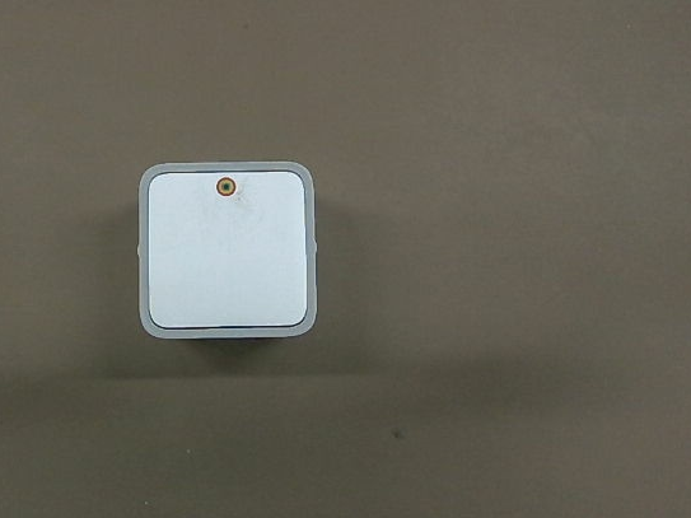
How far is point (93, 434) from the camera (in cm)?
83.8
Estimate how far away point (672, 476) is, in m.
0.828
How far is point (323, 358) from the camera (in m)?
0.843
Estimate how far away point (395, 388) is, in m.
0.842
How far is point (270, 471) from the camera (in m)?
0.835
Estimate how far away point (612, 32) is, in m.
0.880
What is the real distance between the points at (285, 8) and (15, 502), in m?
0.550
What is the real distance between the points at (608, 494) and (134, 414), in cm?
45.7
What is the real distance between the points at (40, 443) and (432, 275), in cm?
41.2
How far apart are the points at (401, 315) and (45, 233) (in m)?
0.357
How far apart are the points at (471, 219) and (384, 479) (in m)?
0.264
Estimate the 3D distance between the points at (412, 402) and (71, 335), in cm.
33.6
